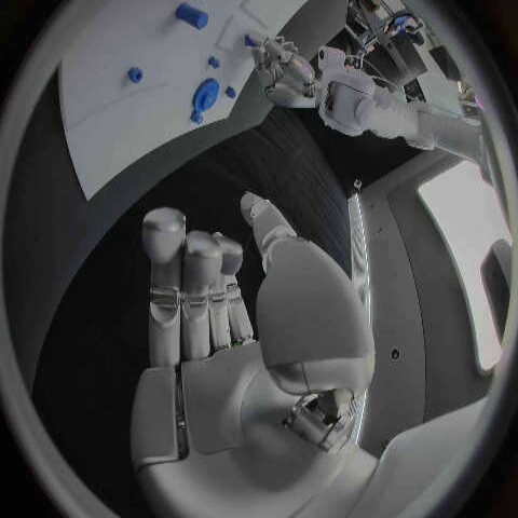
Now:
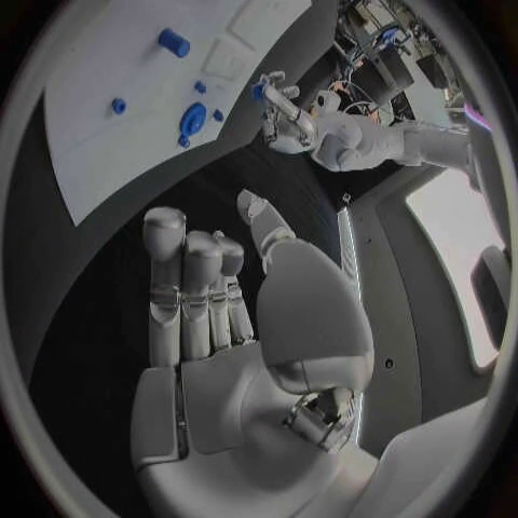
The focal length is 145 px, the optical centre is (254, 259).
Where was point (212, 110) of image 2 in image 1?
[224, 87]
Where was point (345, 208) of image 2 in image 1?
[356, 195]
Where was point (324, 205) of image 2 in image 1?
[335, 191]
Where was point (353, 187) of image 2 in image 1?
[364, 174]
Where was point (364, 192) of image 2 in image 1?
[375, 179]
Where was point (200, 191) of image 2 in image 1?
[210, 173]
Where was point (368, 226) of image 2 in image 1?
[379, 214]
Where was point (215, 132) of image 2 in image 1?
[227, 109]
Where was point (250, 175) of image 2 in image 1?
[261, 158]
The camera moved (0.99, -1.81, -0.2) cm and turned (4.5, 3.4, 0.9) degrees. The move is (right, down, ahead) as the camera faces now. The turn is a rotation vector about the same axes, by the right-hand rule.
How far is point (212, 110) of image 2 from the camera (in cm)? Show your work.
In image 1: (224, 87)
Lens distortion: too large to triangulate
Estimated depth ≈ 24.7 cm
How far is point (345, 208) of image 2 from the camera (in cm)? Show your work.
In image 1: (356, 195)
Lens distortion: too large to triangulate
Estimated depth ≈ 272.2 cm
